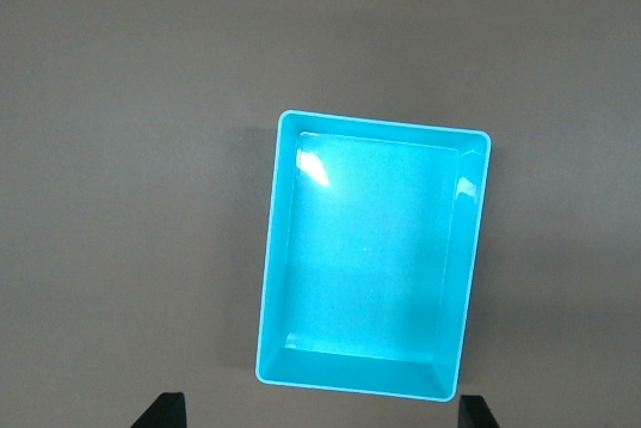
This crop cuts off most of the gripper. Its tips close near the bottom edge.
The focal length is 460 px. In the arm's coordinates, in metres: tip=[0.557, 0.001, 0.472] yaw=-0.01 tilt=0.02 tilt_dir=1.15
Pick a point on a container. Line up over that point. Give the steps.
Container: at (270, 313)
Going straight down, the gripper lands at: (342, 266)
Gap right in the image ≈ -0.091 m
Gap up in the image ≈ -0.049 m
Image right, in the arm's axes = (cos(yaw), sin(yaw)) = (cos(-0.01), sin(-0.01)) = (1.000, -0.010)
Image up, in the arm's axes = (-sin(yaw), cos(yaw)) = (0.010, 1.000)
Move = gap right · image right + gap up · image up = -0.091 · (1.000, -0.010) + (-0.049) · (0.010, 1.000) = (-0.091, -0.048) m
New position = tip + move = (0.557, 0.001) + (-0.091, -0.048) = (0.466, -0.047) m
Distance to move = √((-0.091)² + (-0.048)²) = 0.103 m
Lined up before the move (within 0.02 m)? 0.103 ≥ 0.02, so no
